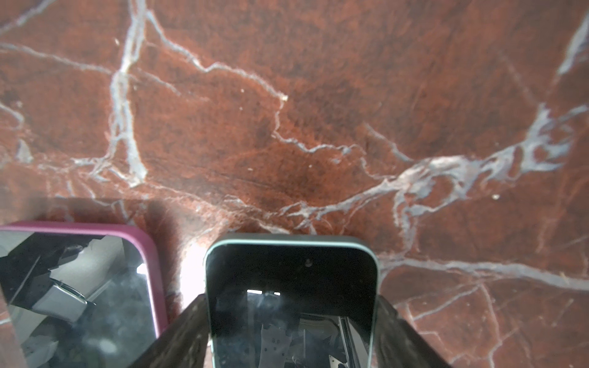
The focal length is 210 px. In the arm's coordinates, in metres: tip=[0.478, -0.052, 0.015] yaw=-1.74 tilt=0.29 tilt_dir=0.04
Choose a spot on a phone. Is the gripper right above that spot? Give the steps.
Phone: pixel (293, 288)
Going straight down, the gripper lands at: (284, 304)
Offset right in the picture ≈ 0.005 m
Offset up in the picture ≈ 0.014 m
Picture right, in the arm's axes = (cos(yaw), sin(yaw)) = (cos(-1.74), sin(-1.74)) = (-0.168, -0.986)
Picture up, in the arm's axes = (-sin(yaw), cos(yaw)) = (0.986, -0.168)
Move = offset right * picture right + offset up * picture up = 0.005 * (-0.168, -0.986) + 0.014 * (0.986, -0.168) = (0.013, -0.007) m
Target = tip + move = (0.478, -0.052) + (0.013, -0.007) = (0.491, -0.059) m
Length of the move = sqrt(0.013^2 + (-0.007)^2) = 0.015 m
Lined up (within 0.02 m)? 0.015 < 0.02, so yes
